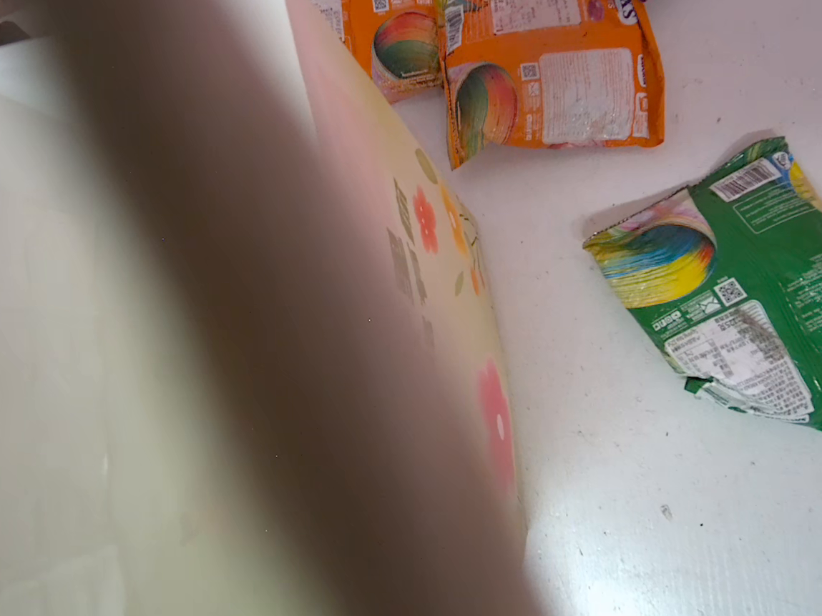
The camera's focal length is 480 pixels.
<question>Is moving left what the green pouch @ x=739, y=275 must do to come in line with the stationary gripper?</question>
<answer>Yes</answer>
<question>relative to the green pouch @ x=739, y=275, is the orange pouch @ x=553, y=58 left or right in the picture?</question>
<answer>Left</answer>
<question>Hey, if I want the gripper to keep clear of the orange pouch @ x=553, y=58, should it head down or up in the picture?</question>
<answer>Down</answer>
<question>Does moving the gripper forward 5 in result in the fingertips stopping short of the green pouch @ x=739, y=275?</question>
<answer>Yes</answer>
